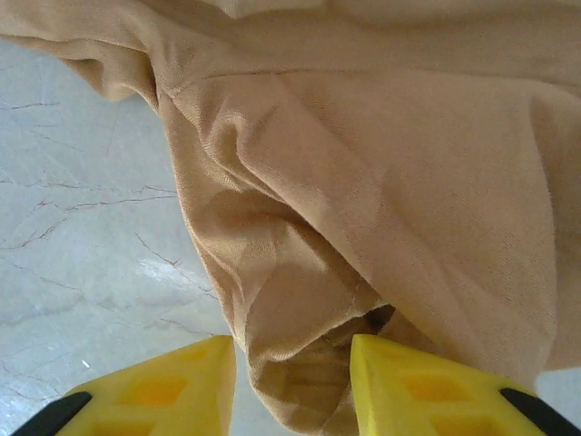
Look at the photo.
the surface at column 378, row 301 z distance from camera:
8.8 centimeters
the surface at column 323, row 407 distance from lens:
9.7 centimeters
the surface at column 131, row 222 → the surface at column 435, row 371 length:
9.8 centimeters
